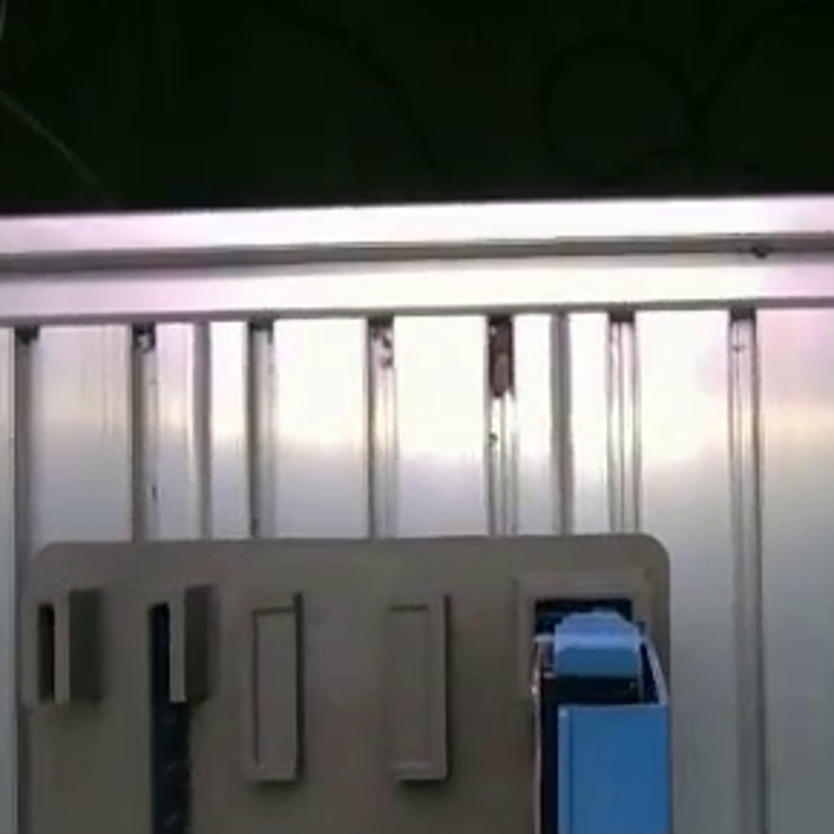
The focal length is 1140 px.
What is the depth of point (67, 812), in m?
0.369
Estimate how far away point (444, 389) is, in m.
0.378
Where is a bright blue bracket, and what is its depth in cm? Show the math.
Pixel: (611, 743)
Endpoints: (559, 730), (668, 730)
Apparent span = 668 - 559 = 109 px
Real span: about 2.0 cm
Depth = focal length * real span / apparent span = 1140 * 2.0 / 109 = 20.9 cm
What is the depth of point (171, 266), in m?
0.384
